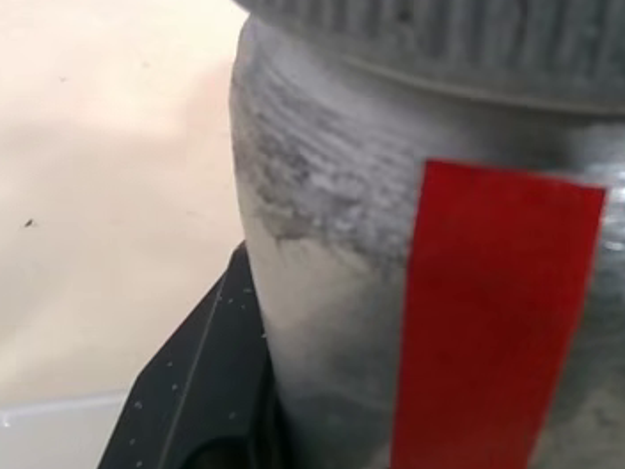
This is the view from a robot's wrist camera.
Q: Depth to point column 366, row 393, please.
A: Close to 2.2 in.
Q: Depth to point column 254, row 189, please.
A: Close to 2.3 in.
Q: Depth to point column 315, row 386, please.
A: Close to 2.3 in.
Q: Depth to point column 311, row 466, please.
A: Close to 2.6 in.
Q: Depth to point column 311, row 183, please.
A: Close to 2.2 in.
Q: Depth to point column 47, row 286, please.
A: Close to 11.4 in.
